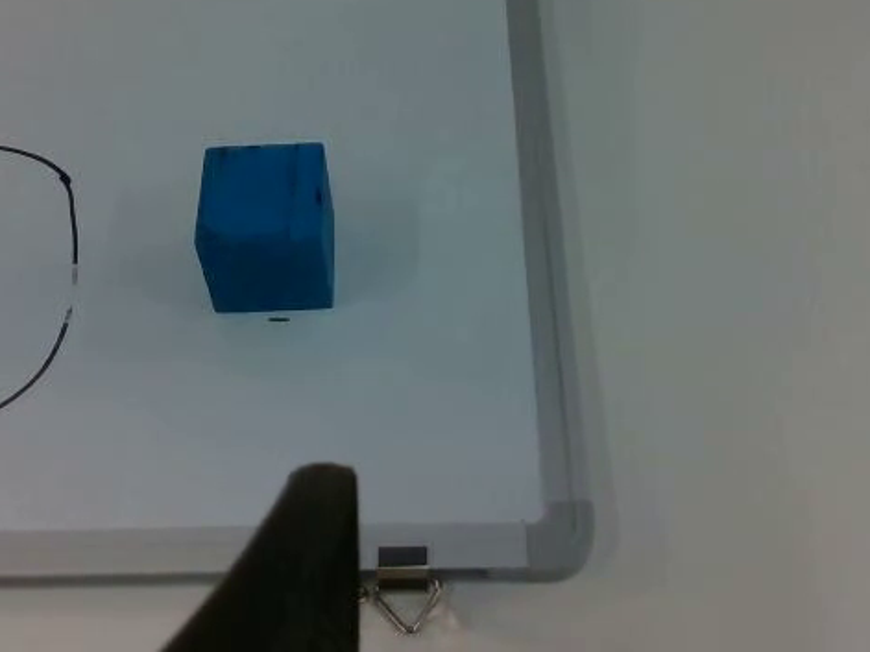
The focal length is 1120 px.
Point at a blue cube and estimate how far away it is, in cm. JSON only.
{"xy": [266, 217], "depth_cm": 42.7}
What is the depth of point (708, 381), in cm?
43.7
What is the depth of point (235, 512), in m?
0.41
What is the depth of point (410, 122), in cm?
52.9
